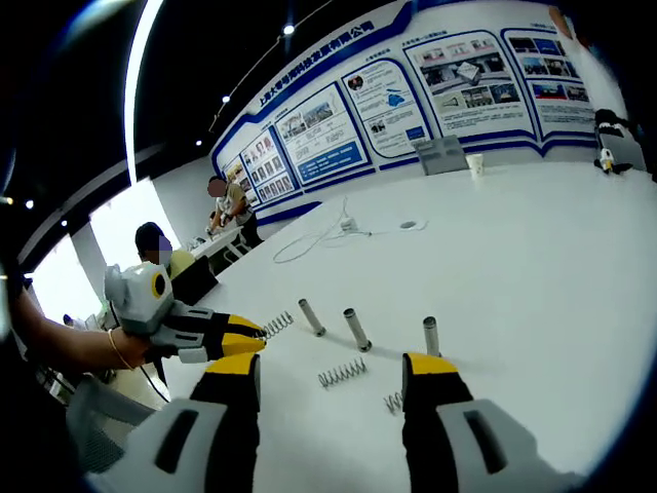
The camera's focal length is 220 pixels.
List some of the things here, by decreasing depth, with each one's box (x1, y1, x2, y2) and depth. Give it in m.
1. black laptop: [171, 256, 219, 305]; 0.619 m
2. white paper cup: [466, 154, 484, 179]; 0.612 m
3. white power adapter: [340, 218, 358, 233]; 0.581 m
4. metal cylindrical tube: [299, 299, 326, 337]; 0.280 m
5. metal cylindrical tube: [343, 308, 372, 352]; 0.227 m
6. metal cylindrical tube: [423, 316, 440, 356]; 0.156 m

